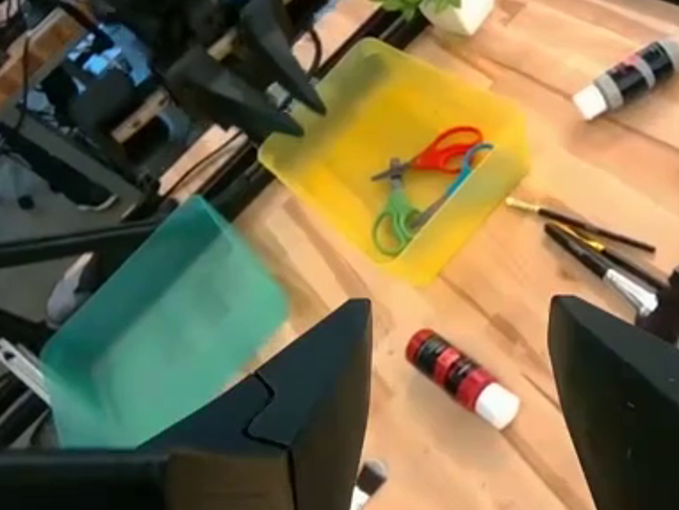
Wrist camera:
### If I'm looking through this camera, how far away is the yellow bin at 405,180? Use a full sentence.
From the lens, the yellow bin at 405,180 is about 60.4 cm away.

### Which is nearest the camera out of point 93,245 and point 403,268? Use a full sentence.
Out of point 93,245 and point 403,268, closest to the camera is point 403,268.

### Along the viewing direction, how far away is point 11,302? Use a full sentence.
By my estimate, point 11,302 is 72.3 cm from the camera.

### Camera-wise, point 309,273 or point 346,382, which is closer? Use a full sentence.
When point 309,273 and point 346,382 are compared by distance to the camera, the closer is point 346,382.

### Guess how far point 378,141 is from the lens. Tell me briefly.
The camera depth at point 378,141 is 65.6 cm.

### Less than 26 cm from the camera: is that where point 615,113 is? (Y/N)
N

